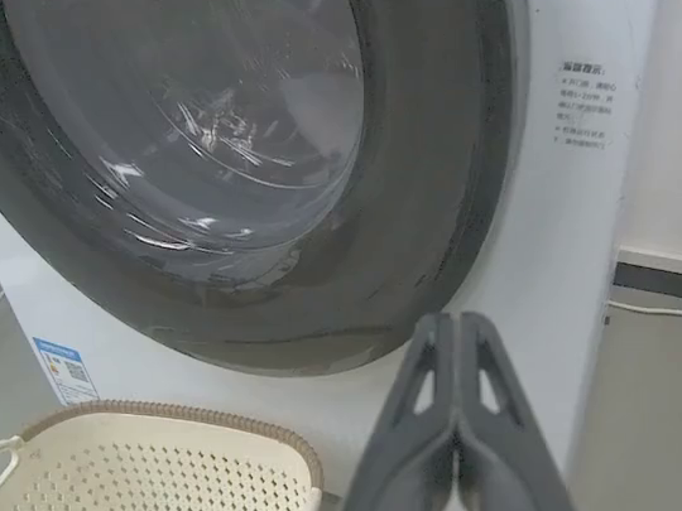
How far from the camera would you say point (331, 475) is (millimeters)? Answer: roughly 626 mm
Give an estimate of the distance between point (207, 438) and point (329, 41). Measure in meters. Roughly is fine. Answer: roughly 0.39 m
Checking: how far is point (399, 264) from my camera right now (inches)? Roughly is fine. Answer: roughly 15 in
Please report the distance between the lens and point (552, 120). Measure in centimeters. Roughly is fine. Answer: roughly 34 cm
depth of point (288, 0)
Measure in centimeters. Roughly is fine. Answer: roughly 43 cm
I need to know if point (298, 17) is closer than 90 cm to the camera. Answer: yes
